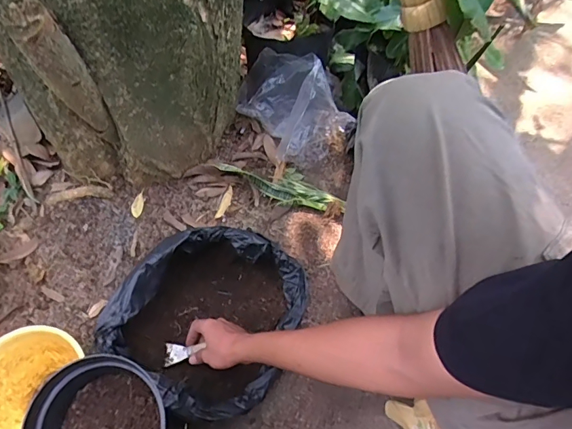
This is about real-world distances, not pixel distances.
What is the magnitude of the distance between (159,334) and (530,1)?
1306 millimetres

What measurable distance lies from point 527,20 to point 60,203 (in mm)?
1344

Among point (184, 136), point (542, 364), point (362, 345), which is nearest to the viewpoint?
point (542, 364)

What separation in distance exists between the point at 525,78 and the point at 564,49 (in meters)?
0.231

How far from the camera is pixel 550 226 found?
38.4 centimetres

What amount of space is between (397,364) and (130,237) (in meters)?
0.581

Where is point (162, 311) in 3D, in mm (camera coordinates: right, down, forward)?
(-222, 175, 746)

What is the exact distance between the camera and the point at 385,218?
1.382 ft

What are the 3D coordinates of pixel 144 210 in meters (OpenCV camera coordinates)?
(-0.288, -0.009, 0.846)

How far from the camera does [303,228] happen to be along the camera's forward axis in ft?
2.829

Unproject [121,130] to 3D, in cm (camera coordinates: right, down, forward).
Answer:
(-28.5, -14.5, 71.5)

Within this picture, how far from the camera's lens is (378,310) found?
562mm

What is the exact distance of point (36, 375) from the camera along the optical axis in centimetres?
68.4

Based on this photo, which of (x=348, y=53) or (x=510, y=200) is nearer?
(x=510, y=200)

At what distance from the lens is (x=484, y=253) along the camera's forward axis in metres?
0.384

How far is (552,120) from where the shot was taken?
1.086 metres

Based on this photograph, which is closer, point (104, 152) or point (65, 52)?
point (65, 52)

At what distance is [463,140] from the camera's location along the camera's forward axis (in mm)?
371

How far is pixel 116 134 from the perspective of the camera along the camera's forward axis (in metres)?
0.738

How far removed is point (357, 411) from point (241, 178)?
1.596ft

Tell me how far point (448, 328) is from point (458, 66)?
15.09 inches

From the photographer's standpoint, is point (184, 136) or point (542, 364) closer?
point (542, 364)

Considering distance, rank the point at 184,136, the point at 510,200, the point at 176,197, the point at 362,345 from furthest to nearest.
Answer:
the point at 176,197 > the point at 184,136 > the point at 362,345 > the point at 510,200
